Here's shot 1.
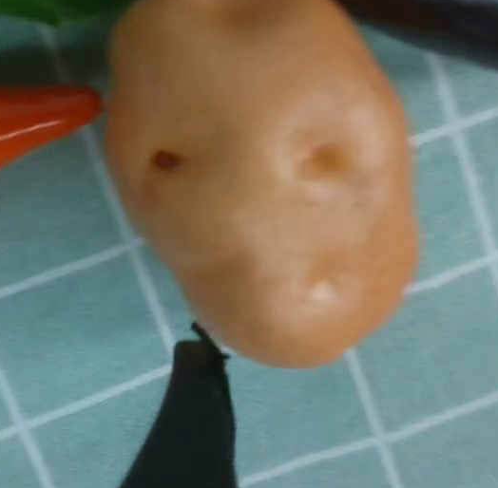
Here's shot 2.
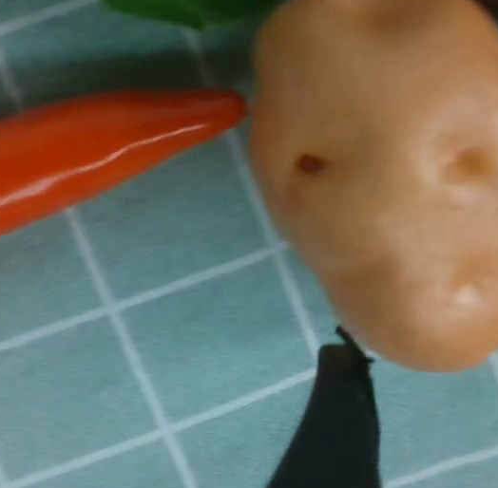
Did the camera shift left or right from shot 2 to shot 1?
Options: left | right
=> right
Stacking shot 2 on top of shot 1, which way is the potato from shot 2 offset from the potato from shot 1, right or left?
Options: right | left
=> right
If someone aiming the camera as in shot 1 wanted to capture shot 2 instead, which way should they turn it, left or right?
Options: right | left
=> left
